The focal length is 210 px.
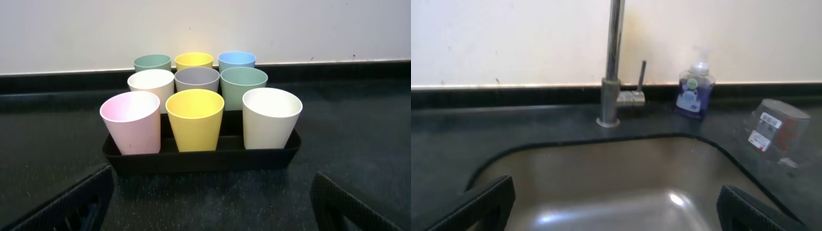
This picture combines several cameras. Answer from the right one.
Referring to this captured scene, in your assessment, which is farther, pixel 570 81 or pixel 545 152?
pixel 570 81

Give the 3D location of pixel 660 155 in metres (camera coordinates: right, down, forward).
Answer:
(0.097, 0.080, 0.447)

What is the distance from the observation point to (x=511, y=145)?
0.356 metres

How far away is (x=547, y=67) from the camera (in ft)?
1.521

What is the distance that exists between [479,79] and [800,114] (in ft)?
1.980

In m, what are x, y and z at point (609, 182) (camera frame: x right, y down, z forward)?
(-0.014, 0.136, 0.439)

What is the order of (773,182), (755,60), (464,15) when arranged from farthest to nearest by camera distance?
(755,60), (464,15), (773,182)

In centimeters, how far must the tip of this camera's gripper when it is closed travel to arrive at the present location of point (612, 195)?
37.9

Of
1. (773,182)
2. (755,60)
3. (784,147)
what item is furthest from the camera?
(755,60)

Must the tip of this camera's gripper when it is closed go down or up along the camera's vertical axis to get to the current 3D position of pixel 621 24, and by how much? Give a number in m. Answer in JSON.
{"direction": "up", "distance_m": 0.191}

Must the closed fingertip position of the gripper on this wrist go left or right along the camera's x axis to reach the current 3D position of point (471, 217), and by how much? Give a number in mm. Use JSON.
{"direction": "left", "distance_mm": 48}

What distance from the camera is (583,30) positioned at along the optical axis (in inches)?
17.57

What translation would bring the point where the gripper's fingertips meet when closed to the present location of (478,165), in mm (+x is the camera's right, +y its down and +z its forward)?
(-202, 37, 211)

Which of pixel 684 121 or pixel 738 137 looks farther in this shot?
pixel 684 121

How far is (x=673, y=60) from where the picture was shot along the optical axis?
529 millimetres

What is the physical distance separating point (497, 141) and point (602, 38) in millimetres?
296

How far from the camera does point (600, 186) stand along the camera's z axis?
43.8cm

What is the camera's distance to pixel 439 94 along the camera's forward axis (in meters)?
0.425

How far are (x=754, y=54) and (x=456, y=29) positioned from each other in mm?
707

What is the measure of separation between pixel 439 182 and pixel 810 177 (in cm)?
54.4

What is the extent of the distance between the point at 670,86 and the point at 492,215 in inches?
20.39

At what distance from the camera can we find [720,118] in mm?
497

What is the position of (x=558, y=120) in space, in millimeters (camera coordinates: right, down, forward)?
(-119, 7, 437)

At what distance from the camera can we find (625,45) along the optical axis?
1.584ft

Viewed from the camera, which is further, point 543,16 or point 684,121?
point 684,121

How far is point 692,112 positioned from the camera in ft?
1.626

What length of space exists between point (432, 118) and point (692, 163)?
20.85 inches
